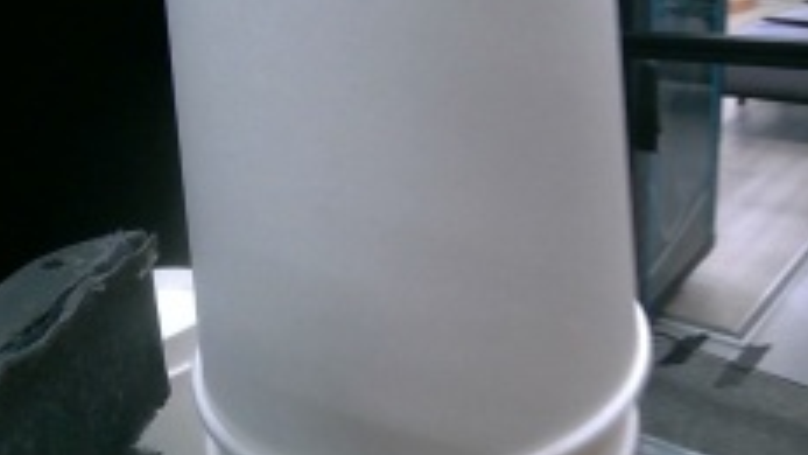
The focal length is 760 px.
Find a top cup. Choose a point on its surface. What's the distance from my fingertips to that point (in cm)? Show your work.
Where the fingertips would meet: at (529, 257), depth: about 11.2 cm
Top cup: at (407, 145), depth: about 10.2 cm
Forward = object depth - fingertip depth = 10.2 - 11.2 = -1.0 cm
Right of the fingertips: about -1.7 cm
Down from the fingertips: about -1.6 cm
Distance = sqrt(forward^2 + right^2 + down^2) = sqrt((-1.0)^2 + (-1.7)^2 + (-1.6)^2) = 2.5 cm
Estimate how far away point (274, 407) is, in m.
0.116
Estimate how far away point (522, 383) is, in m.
0.115
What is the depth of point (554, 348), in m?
0.116
